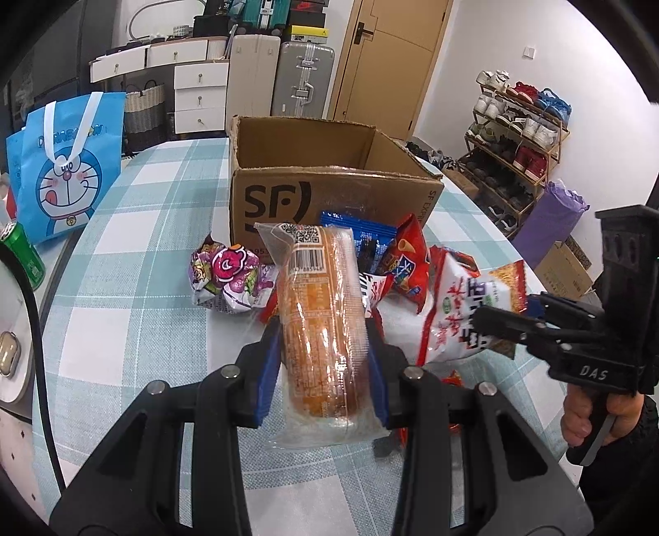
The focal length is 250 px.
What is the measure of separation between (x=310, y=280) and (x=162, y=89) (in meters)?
1.900

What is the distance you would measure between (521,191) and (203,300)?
1.790m

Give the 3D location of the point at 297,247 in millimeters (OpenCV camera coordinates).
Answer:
(-11, -5, 113)

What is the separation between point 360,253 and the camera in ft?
0.707

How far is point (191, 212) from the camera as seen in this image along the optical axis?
0.284 meters

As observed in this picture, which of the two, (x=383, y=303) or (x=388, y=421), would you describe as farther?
(x=383, y=303)

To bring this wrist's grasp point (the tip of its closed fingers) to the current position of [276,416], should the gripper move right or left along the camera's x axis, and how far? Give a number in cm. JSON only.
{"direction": "left", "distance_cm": 3.2}

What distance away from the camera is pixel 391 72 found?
5.935 feet

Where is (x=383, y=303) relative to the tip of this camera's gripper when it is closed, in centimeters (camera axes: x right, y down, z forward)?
(6.0, 1.0, 11.1)

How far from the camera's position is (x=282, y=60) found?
120.3cm

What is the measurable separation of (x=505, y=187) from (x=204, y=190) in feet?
5.604

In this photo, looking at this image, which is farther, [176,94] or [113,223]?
[176,94]

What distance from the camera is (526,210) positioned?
1165 mm

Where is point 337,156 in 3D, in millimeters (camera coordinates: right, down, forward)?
(20, -144, 340)

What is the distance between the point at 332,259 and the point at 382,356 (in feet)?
0.155

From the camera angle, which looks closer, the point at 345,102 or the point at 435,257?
the point at 435,257

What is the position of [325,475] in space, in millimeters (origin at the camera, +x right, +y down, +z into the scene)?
(2, 146, 123)

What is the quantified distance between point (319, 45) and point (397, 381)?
5.854ft

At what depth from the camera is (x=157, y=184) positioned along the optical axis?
1.033 feet

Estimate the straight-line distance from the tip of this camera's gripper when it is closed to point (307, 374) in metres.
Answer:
0.041

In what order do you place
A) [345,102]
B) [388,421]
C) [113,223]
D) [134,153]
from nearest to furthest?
[388,421], [113,223], [134,153], [345,102]

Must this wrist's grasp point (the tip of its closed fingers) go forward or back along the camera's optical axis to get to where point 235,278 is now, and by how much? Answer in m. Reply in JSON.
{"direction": "forward", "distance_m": 0.048}

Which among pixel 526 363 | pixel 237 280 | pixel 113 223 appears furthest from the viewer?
pixel 113 223

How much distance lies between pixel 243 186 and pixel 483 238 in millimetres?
400

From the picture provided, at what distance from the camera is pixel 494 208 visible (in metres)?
1.412

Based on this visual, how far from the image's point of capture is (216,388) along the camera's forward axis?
6.5cm

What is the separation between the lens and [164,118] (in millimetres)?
1328
